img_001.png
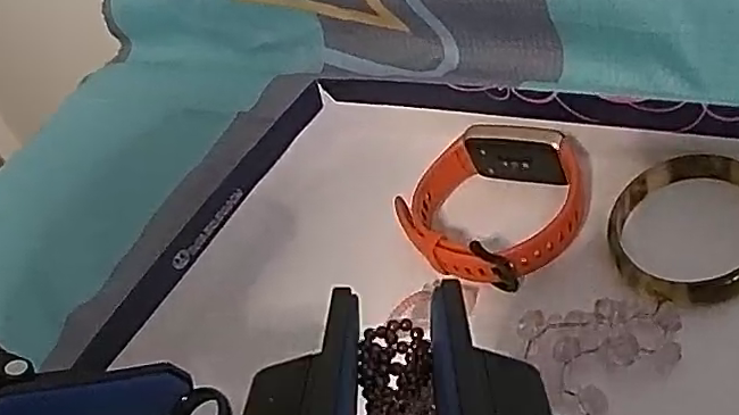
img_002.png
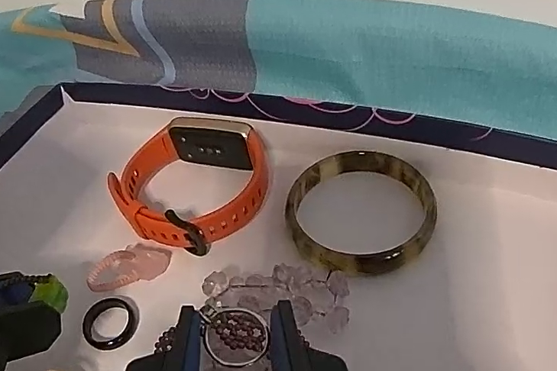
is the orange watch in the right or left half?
left
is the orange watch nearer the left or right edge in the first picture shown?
right
